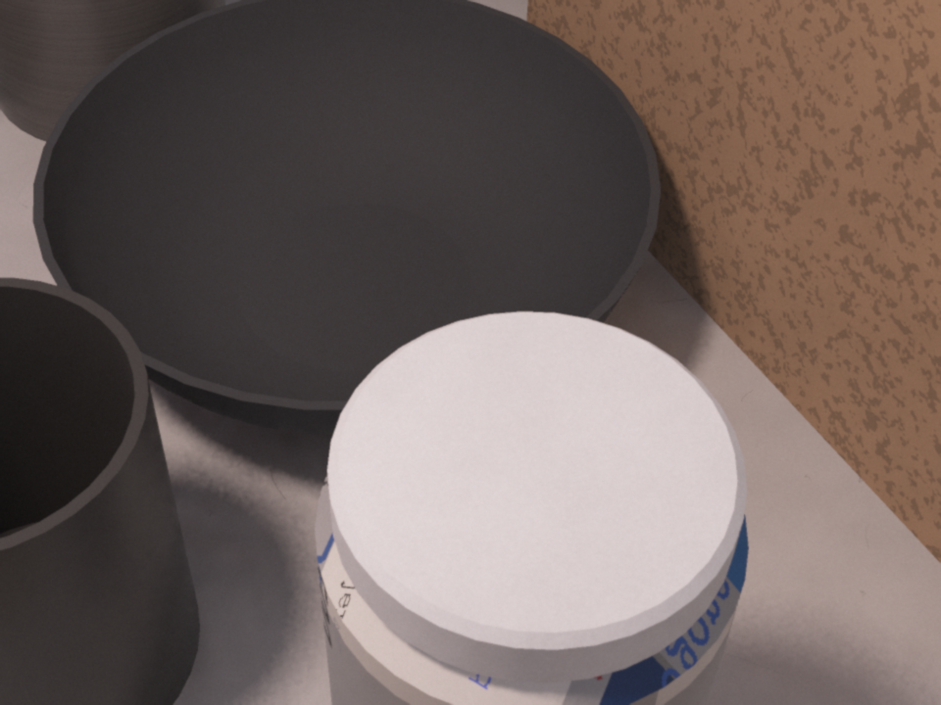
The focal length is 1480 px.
Give me the depth of point (496, 97). Use mm.
Answer:
About 514 mm.
Estimate the camera's range to point (65, 491). Use mm.
Answer:
About 415 mm.
Looking at this photo, what's the depth of the bowl near (339, 193)? Use mm.
Answer:
About 517 mm.
how far away is the jar near (530, 522) from the camera in this shot
Use mm.
Answer:
About 254 mm.
What's the camera's distance to point (188, 224)? Use mm.
Answer:
About 496 mm.
is point (6, 116) further away than 1000 mm from cam
Write 1 for yes and 0 for no.
Answer:
0
How far does point (316, 36) lie from the point of view of this shot? Use mm.
Answer:
About 518 mm.
Can you tell how far point (233, 285) is from the camera? Use mm.
Answer:
About 487 mm.
